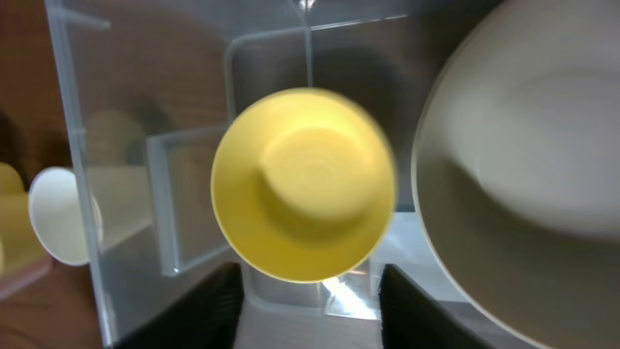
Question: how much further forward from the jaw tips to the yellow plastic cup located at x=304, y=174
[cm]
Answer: About 11.9 cm along the axis.

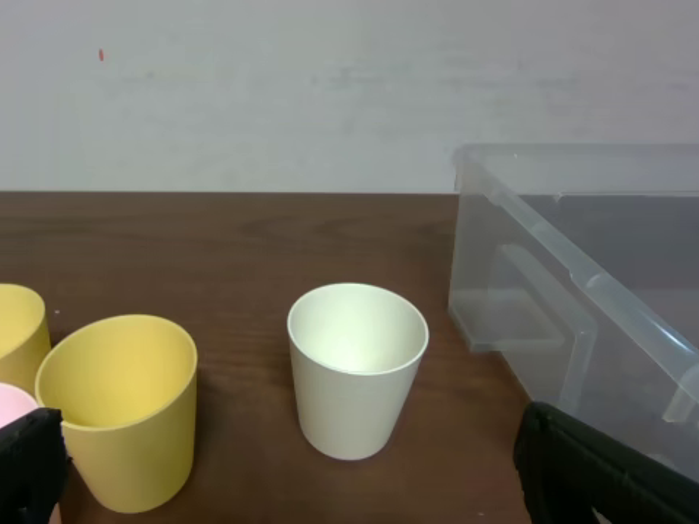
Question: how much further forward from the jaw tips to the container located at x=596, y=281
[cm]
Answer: About 11.3 cm along the axis.

